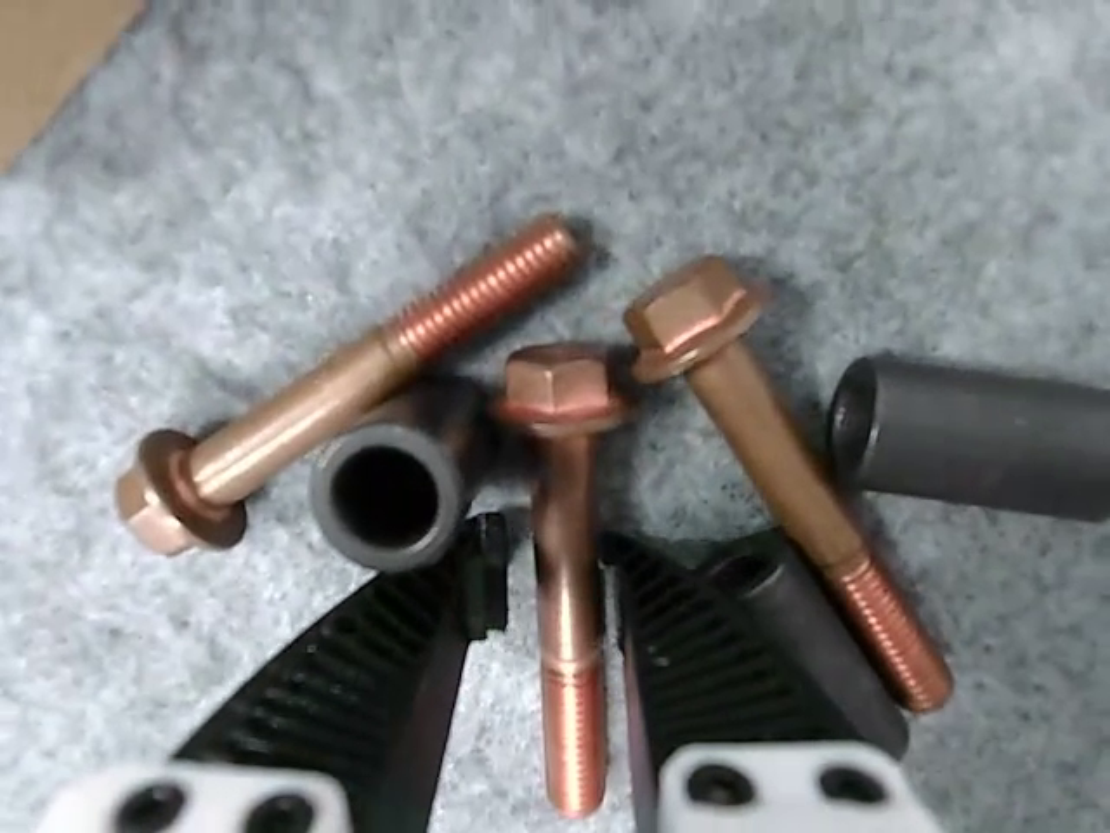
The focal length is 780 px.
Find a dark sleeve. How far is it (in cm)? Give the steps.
Location: (972, 434)
Edge pixels: (964, 504), (981, 369)
Apparent size = √((981 − 964)² + (504 − 369)²) = 136 px
Real size ≈ 1.8 cm
Distance = focal length × real size / apparent size = 780 × 1.8 / 136 = 10.3 cm
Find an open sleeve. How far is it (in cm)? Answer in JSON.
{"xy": [384, 500], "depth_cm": 10.4}
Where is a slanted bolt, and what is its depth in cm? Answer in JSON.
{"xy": [346, 391], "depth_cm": 11.3}
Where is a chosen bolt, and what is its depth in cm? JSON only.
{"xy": [568, 609], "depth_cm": 11.7}
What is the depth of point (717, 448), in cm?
11.9
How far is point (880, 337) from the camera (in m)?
0.112
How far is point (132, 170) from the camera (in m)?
0.115
